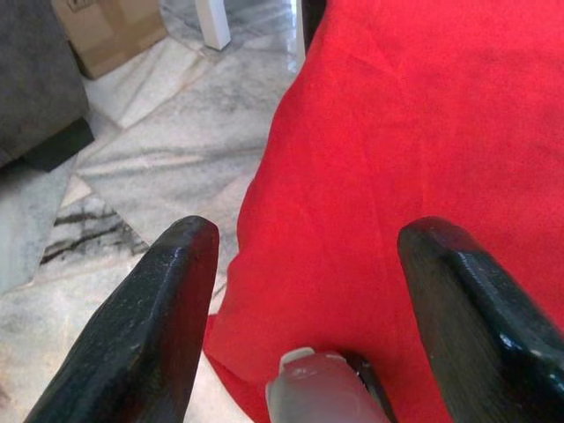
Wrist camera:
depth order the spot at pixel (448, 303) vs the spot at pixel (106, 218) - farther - the spot at pixel (106, 218)
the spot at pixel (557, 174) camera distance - 19.0 cm
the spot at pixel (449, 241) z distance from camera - 7.9 cm
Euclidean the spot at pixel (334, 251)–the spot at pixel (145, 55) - 86.9 cm
